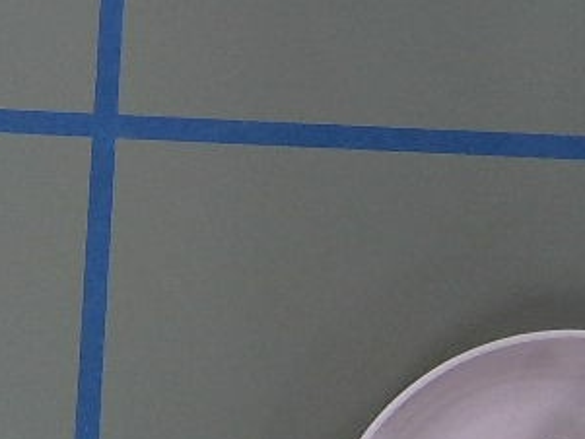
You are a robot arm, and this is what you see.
sensor-to-point at <121, 282> distance	37.5 centimeters.
distance camera to the point at <372, 169>	38.3 centimeters.
depth at the point at <434, 92>	38.5 centimeters.
the point at <189, 234> distance from lens	37.7 centimeters.
the point at <253, 302> range from camera	37.9 centimeters.
depth reading for the point at <486, 6>	38.7 centimeters.
